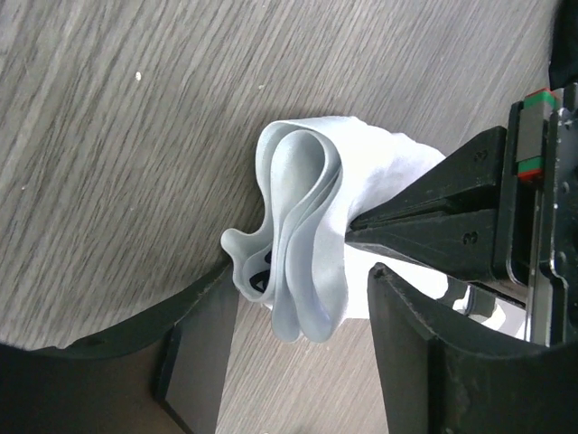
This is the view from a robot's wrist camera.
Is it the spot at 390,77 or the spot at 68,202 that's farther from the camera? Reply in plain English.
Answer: The farther one is the spot at 390,77.
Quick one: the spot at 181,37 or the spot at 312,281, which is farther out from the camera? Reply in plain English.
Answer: The spot at 312,281, by depth.
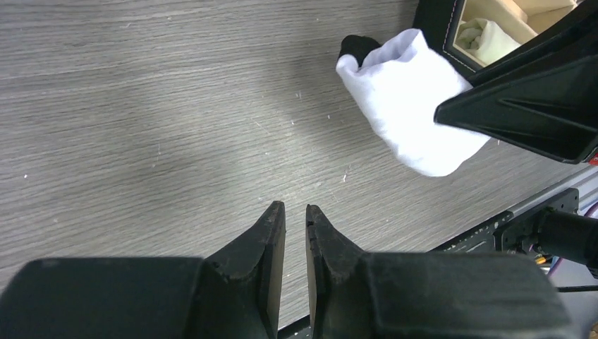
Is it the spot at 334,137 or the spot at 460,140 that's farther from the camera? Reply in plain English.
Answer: The farther one is the spot at 334,137.
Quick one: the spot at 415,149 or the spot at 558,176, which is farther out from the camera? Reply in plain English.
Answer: The spot at 558,176, by depth.
